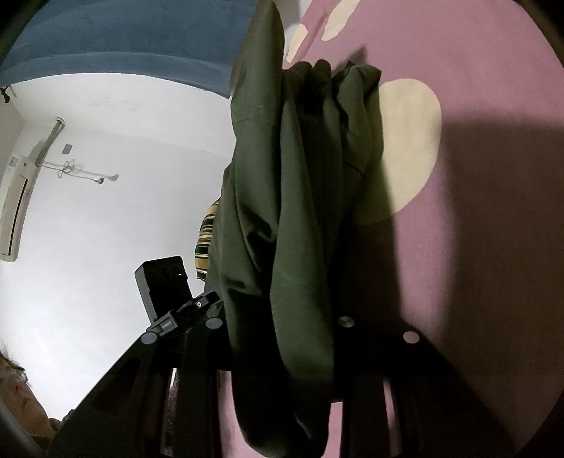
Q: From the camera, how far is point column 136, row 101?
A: 0.812 metres
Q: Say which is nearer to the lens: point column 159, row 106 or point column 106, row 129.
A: point column 159, row 106
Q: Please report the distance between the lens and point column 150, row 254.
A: 1.097 metres
